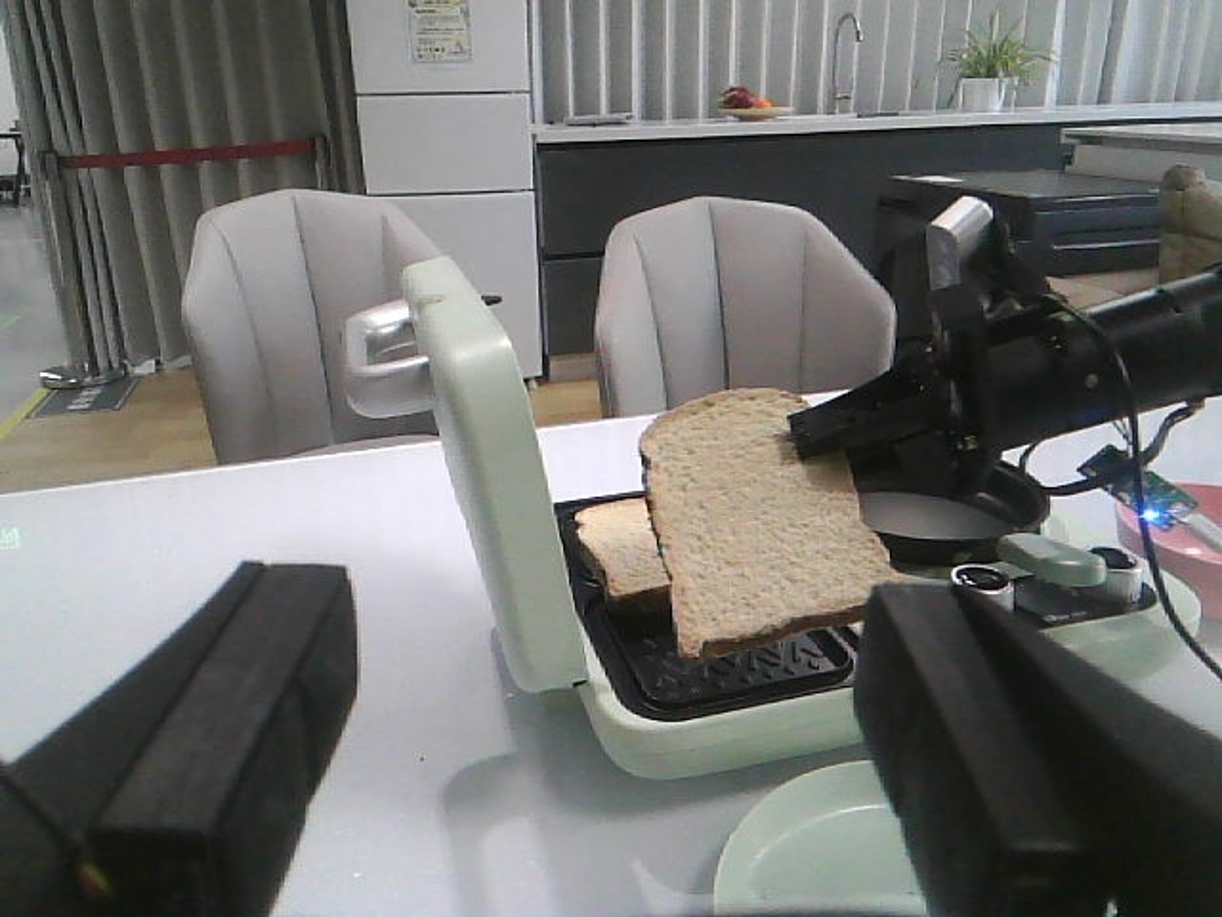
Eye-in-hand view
Q1. Could the gripper sweep through the whole right half of the photo and hit the part of the pink bowl at (1186, 554)?
A1. Yes

Q2. Should the operator aim the camera further right or left to push the pink bowl at (1186, 554) out of the frame sooner?
A2. Left

